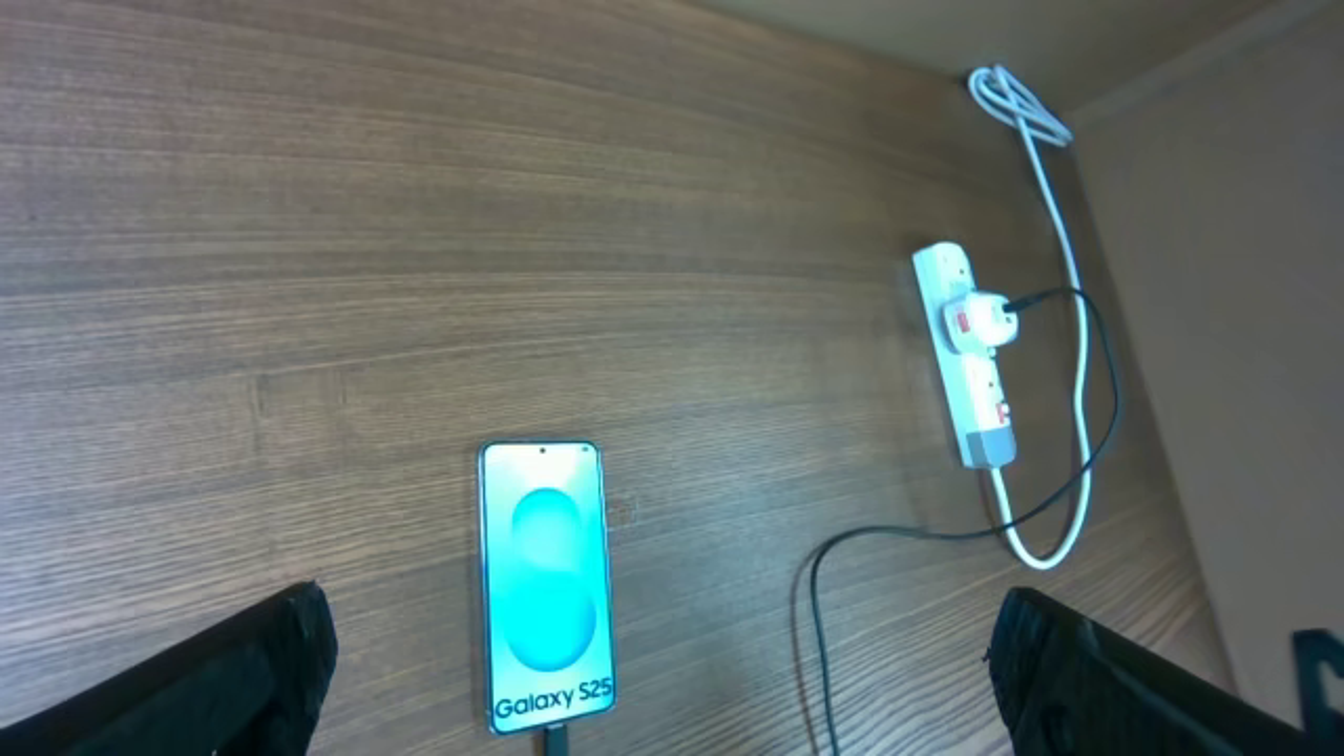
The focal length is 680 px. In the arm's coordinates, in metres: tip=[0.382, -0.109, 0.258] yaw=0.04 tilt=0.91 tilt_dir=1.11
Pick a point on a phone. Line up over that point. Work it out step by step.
Phone: pixel (542, 511)
Going straight down, the gripper lands at: (359, 599)
Offset right in the picture ≈ 0.085 m
Offset up in the picture ≈ 0.047 m
Picture right, in the arm's axes = (cos(yaw), sin(yaw)) = (cos(0.04), sin(0.04)) = (0.999, 0.040)
Picture up, in the arm's axes = (-sin(yaw), cos(yaw)) = (-0.040, 0.999)
Move = offset right * picture right + offset up * picture up = 0.085 * (0.999, 0.040) + 0.047 * (-0.040, 0.999) = (0.083, 0.050) m
Target = tip + move = (0.382, -0.109) + (0.083, 0.050) = (0.465, -0.059) m
Distance to move = sqrt(0.083^2 + 0.050^2) = 0.097 m
Lined up to begin with (within 0.02 m)? 0.097 >= 0.02, so no
